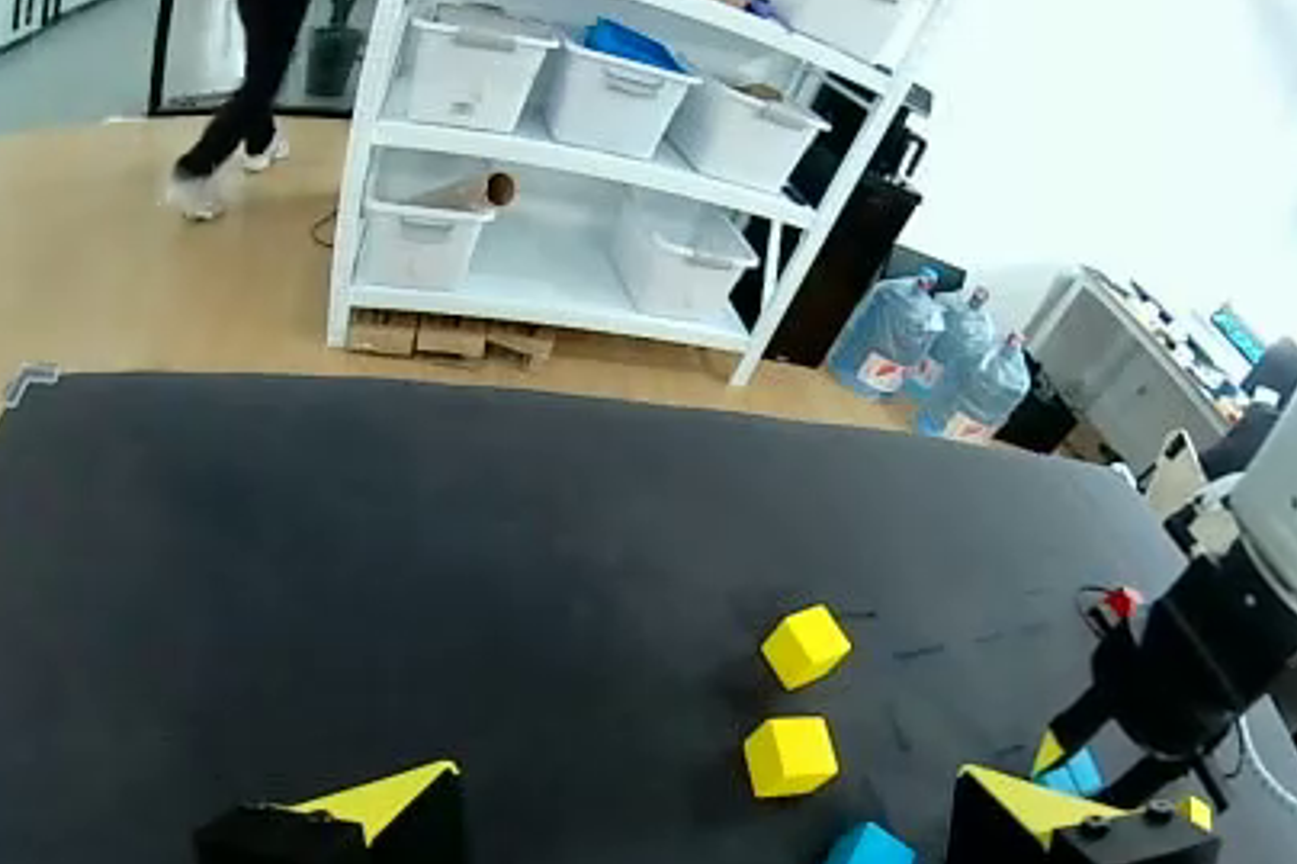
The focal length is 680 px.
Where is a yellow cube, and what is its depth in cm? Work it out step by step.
Position in the image: (791, 762)
Endpoints: (746, 756), (833, 756)
Size in pixels = 833 - 746 = 87 px
True size ≈ 4.1 cm
Depth = focal length · true size / size in pixels = 680 · 4.1 / 87 = 32.0 cm
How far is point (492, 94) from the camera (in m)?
1.090
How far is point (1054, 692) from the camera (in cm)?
44.6
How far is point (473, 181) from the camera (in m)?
1.252
